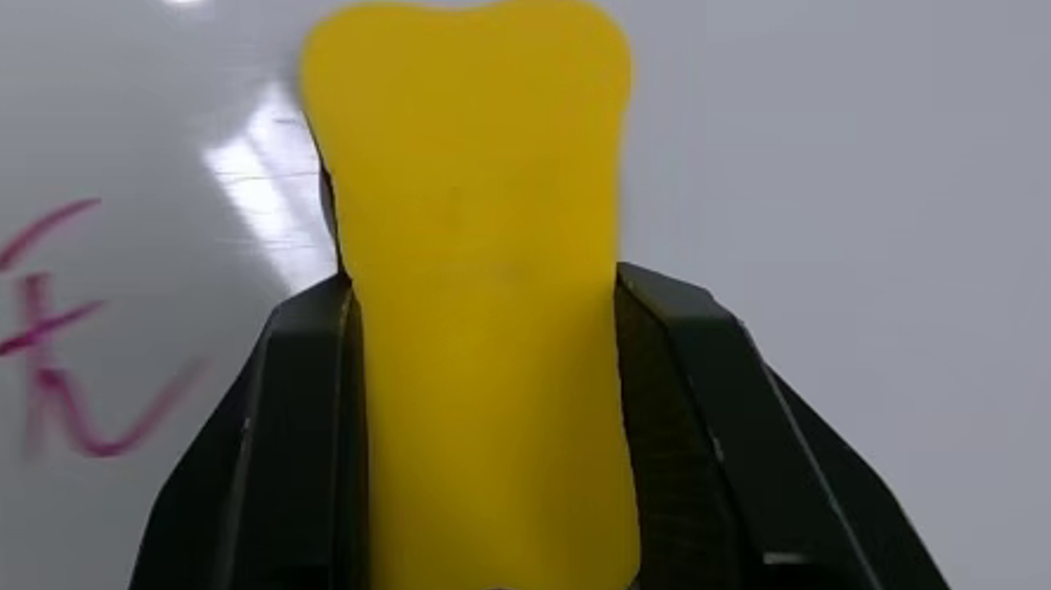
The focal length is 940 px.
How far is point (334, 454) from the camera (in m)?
0.069
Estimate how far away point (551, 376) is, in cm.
9.3
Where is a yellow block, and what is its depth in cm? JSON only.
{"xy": [464, 123], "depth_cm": 10.1}
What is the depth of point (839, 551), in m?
0.062
